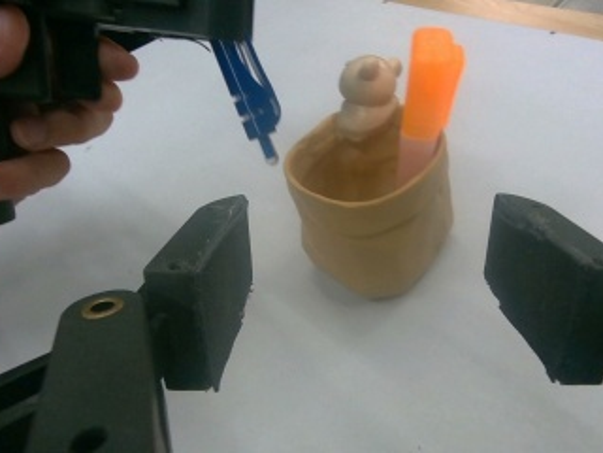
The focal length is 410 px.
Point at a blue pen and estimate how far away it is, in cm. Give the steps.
Location: (251, 89)
Edges: (236, 104), (271, 90)
Size in the image = √((271 - 236)² + (104 - 90)²) = 38 px
True size ≈ 1.4 cm
Distance from the camera = focal length × true size / size in the image = 410 × 1.4 / 38 = 15.1 cm
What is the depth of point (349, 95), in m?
0.193
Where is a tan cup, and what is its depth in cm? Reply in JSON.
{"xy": [375, 225], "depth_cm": 17.3}
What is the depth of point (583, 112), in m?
0.303
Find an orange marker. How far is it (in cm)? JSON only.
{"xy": [436, 53], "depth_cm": 14.6}
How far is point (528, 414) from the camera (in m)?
0.175
